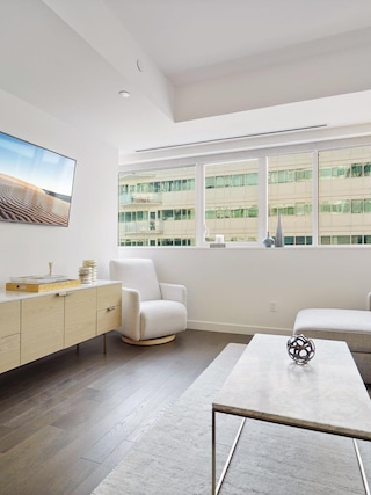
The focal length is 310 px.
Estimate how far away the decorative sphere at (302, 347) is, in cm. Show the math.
Endpoints: (300, 334), (300, 364)
Actual size ≈ 15.8 cm
Size in pixels = 364 - 334 = 30 px
Distance = focal length * actual size / size in pixels = 310 * 15.8 / 30 = 163.3 cm
